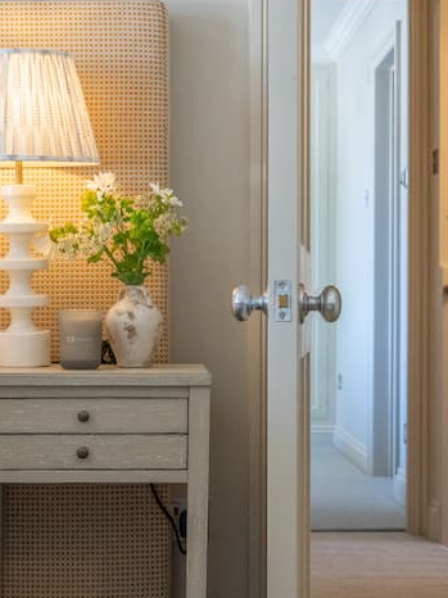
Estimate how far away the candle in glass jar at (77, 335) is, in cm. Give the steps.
Opposite edges: (80, 309), (80, 369)
Actual size ≈ 12.1 cm
Size in pixels = 369 − 309 = 60 px
Focal length ≈ 1230 px
Depth = focal length × actual size ÷ size in pixels = 1230 × 12.1 ÷ 60 = 248.1 cm
